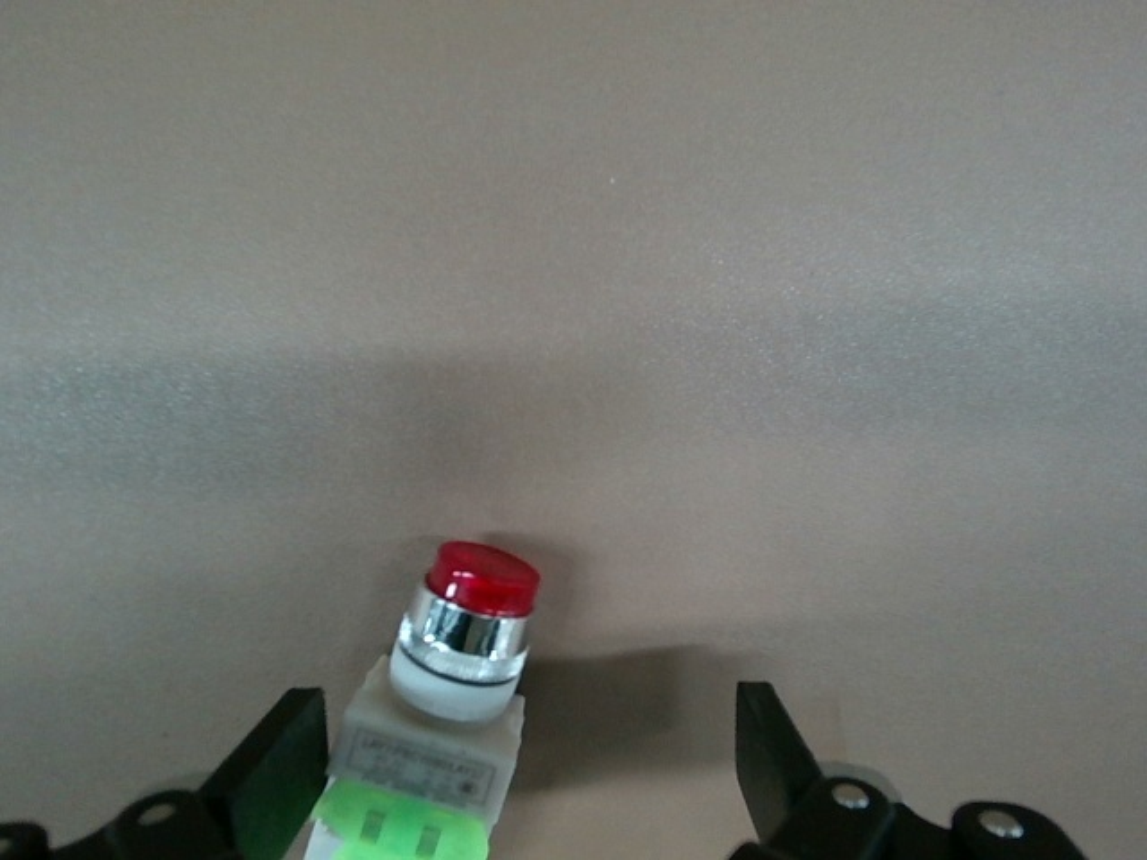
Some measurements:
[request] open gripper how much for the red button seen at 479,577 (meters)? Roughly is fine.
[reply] Approximately 0.02 meters.
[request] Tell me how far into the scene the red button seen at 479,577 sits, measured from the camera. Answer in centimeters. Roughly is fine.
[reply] 14 centimeters.
